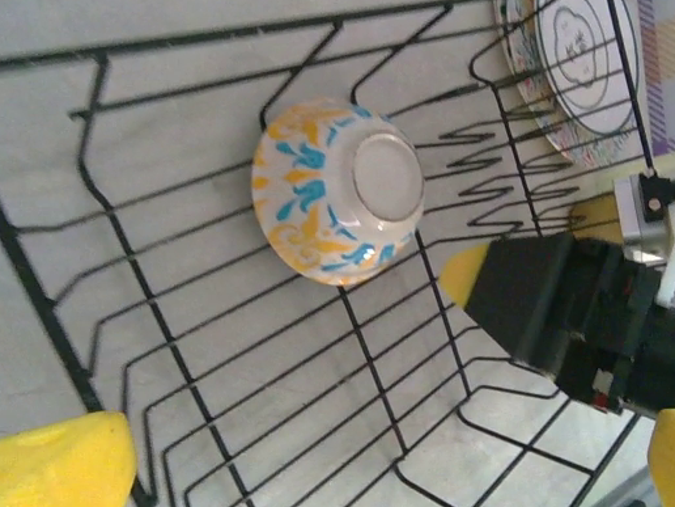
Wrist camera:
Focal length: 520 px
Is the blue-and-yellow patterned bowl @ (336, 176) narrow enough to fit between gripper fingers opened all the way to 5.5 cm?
no
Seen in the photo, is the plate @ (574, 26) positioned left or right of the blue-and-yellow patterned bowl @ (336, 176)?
right
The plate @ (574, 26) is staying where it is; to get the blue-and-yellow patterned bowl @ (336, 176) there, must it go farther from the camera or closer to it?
farther
